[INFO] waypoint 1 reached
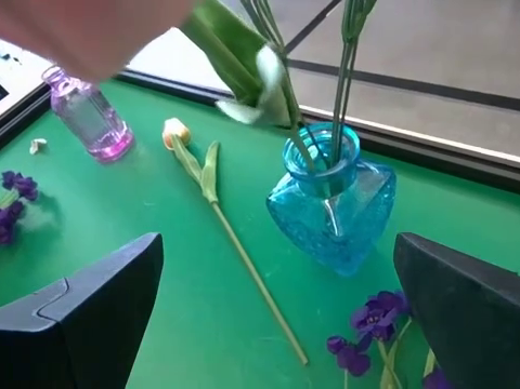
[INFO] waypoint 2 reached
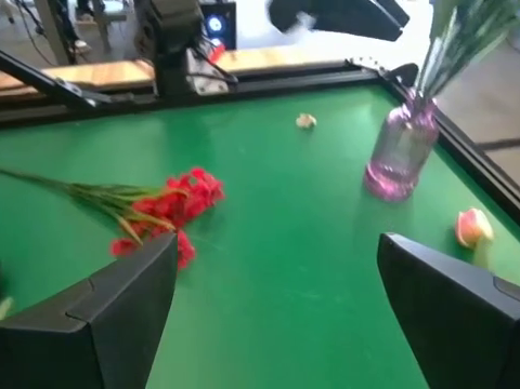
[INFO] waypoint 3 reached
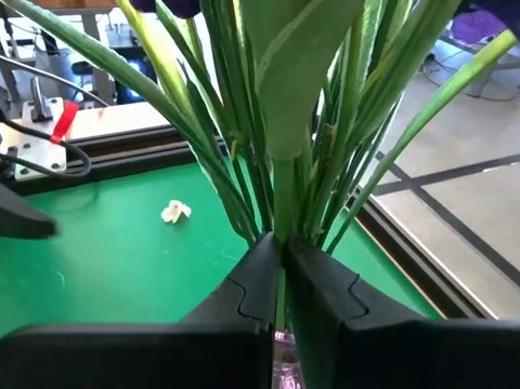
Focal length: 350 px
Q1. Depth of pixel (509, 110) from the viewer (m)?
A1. 2.609 m

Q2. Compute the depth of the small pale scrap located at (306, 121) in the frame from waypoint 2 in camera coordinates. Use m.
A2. 0.536 m

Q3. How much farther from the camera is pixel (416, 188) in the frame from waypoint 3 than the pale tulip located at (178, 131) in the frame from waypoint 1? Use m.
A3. 1.394 m

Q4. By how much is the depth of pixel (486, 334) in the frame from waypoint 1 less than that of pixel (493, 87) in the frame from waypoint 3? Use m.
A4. 2.784 m

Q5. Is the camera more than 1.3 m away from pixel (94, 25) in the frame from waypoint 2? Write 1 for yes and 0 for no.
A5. 1

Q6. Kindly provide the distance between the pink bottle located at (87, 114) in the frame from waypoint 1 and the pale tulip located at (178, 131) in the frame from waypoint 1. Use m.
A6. 0.114 m

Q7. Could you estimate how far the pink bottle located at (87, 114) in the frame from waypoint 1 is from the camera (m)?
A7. 0.425 m

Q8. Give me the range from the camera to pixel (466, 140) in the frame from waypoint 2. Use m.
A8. 0.503 m

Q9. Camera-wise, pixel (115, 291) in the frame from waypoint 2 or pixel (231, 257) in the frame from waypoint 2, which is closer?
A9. Pixel (115, 291) in the frame from waypoint 2

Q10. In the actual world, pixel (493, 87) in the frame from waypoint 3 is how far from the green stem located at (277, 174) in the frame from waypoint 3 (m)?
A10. 3.452 m

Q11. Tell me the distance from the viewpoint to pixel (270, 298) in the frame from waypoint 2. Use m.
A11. 0.343 m

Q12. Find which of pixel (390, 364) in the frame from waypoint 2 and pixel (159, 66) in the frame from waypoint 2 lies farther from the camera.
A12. Pixel (159, 66) in the frame from waypoint 2

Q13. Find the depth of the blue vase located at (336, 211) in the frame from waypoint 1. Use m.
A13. 0.215 m

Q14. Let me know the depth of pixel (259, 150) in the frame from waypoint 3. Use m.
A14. 0.103 m

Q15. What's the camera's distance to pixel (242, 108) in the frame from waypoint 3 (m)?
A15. 0.099 m

